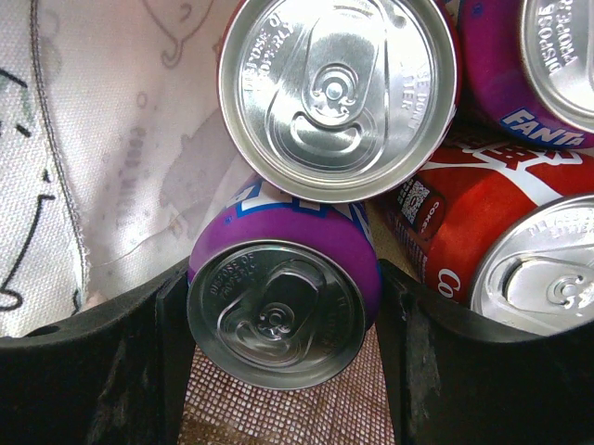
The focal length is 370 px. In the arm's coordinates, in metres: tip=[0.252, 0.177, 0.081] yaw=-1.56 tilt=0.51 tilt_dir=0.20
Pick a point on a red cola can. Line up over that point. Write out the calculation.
Red cola can: at (492, 208)
Going straight down, the gripper lands at: (296, 261)
Gap right in the image ≈ 0.055 m
Gap up in the image ≈ 0.040 m
Image right, in the arm's axes = (cos(yaw), sin(yaw)) = (cos(-1.56), sin(-1.56)) = (0.011, -1.000)
Image up, in the arm's axes = (-sin(yaw), cos(yaw)) = (1.000, 0.011)
Move = gap right · image right + gap up · image up = 0.055 · (0.011, -1.000) + 0.040 · (1.000, 0.011) = (0.041, -0.055) m
New position = tip + move = (0.252, 0.177) + (0.041, -0.055) = (0.293, 0.122) m
Distance to move = √(0.041² + (-0.055)²) = 0.069 m
Already lined up (within 0.02 m)? 0.069 ≥ 0.02, so no
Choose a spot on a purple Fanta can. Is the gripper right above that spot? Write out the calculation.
Purple Fanta can: at (283, 273)
Going straight down, the gripper lands at: (296, 261)
Gap right in the image ≈ 0.003 m
Gap up in the image ≈ 0.023 m (measured in the arm's xy plane; from this camera angle, the point appears below the landing spot)
Image right, in the arm's axes = (cos(yaw), sin(yaw)) = (cos(-1.56), sin(-1.56)) = (0.011, -1.000)
Image up, in the arm's axes = (-sin(yaw), cos(yaw)) = (1.000, 0.011)
Move = gap right · image right + gap up · image up = 0.003 · (0.011, -1.000) + 0.023 · (1.000, 0.011) = (0.023, -0.003) m
New position = tip + move = (0.252, 0.177) + (0.023, -0.003) = (0.275, 0.174) m
Distance to move = √(0.023² + (-0.003)²) = 0.023 m
Lined up (within 0.02 m)? 0.023 ≥ 0.02, so no
